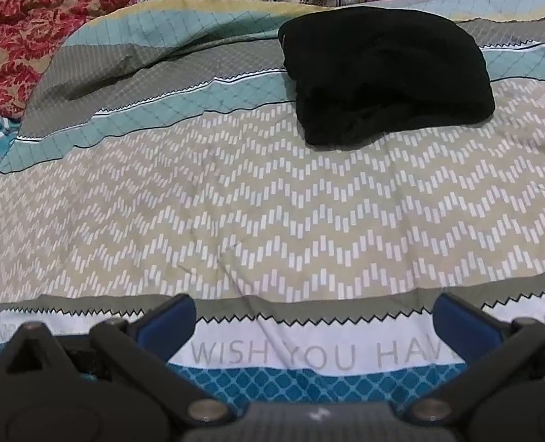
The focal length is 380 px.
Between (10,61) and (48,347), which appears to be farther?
(10,61)

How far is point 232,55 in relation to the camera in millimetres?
533

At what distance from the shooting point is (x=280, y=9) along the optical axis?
1.741 ft

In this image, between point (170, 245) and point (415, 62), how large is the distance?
29.2 centimetres

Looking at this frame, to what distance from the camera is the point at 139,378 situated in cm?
7.1

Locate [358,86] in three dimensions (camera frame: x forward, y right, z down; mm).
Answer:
(335, 80, -127)

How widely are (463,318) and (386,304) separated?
143 millimetres

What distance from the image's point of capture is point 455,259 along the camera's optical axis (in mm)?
252

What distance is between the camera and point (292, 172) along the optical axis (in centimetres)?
35.7

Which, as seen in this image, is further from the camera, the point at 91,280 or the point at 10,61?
the point at 10,61

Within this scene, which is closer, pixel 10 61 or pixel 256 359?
pixel 256 359

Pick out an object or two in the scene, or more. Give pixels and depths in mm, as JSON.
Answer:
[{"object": "bedsheet", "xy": [310, 226], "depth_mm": 312}]

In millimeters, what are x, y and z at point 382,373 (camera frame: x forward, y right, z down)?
(219, 67, 98)

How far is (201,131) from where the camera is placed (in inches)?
17.12

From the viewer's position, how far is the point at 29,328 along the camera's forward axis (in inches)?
3.31

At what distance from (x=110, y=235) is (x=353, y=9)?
0.379 meters

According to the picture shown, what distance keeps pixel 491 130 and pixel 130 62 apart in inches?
22.96

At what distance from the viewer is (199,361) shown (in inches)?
10.28
